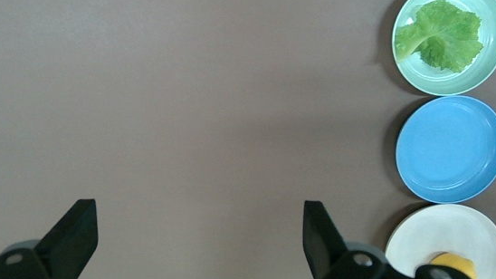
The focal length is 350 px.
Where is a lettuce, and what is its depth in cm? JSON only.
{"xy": [443, 33], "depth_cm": 59.6}
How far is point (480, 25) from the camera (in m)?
0.602
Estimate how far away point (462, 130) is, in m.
0.629
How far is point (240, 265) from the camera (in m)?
0.660
